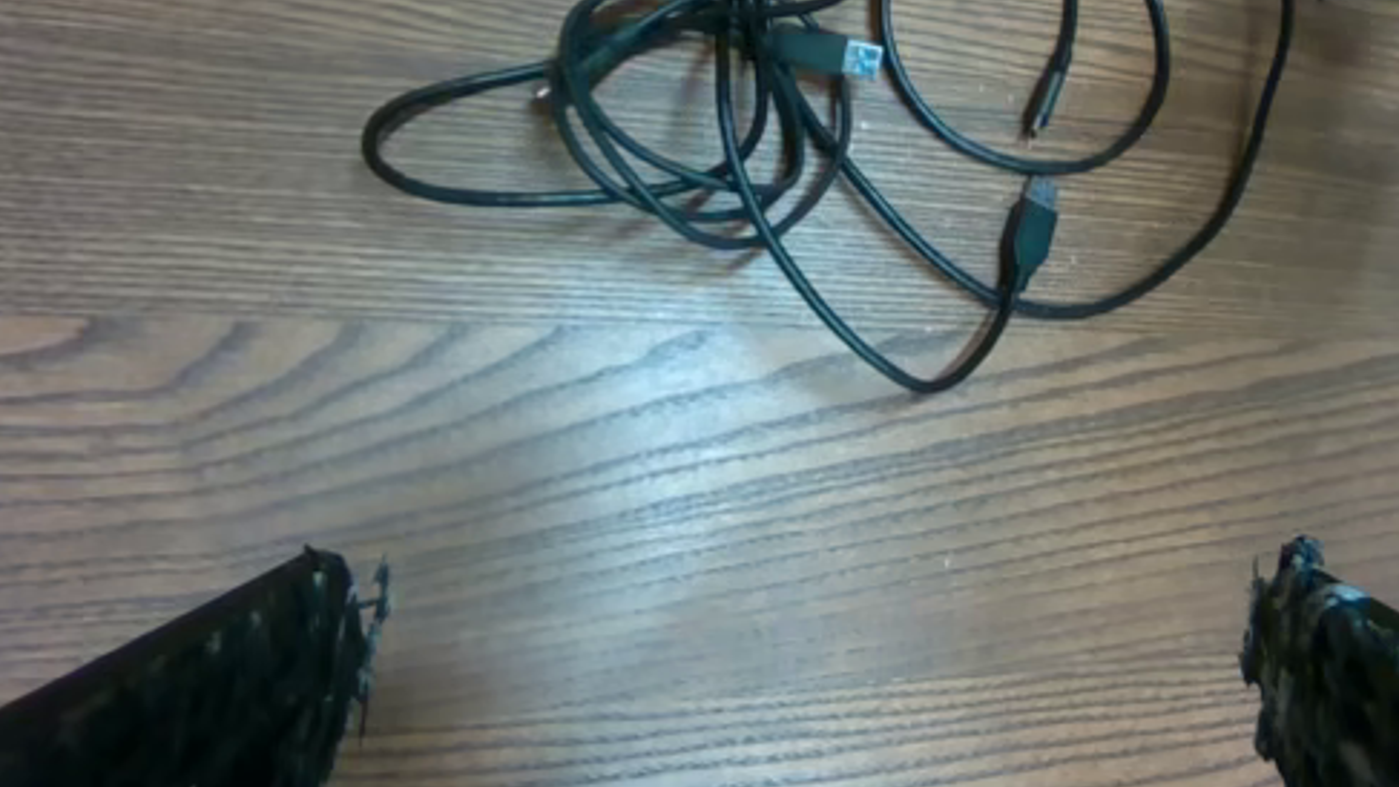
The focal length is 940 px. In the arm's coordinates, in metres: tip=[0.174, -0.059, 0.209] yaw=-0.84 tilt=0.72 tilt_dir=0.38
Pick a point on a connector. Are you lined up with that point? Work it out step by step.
Connector: at (1032, 216)
Where the gripper would land, going straight down: (619, 520)
Offset right in the image ≈ 0.149 m
Offset up in the image ≈ 0.112 m
Image right, in the arm's axes = (cos(yaw), sin(yaw)) = (cos(-0.84), sin(-0.84)) = (0.667, -0.745)
Image up, in the arm's axes = (-sin(yaw), cos(yaw)) = (0.745, 0.667)
Move = offset right · image right + offset up · image up = 0.149 · (0.667, -0.745) + 0.112 · (0.745, 0.667) = (0.183, -0.036) m
Goal = tip + move = (0.174, -0.059) + (0.183, -0.036) = (0.357, -0.095) m
Distance to move = √(0.183² + (-0.036)²) = 0.187 m
Lined up (within 0.02 m)? 0.187 ≥ 0.02, so no
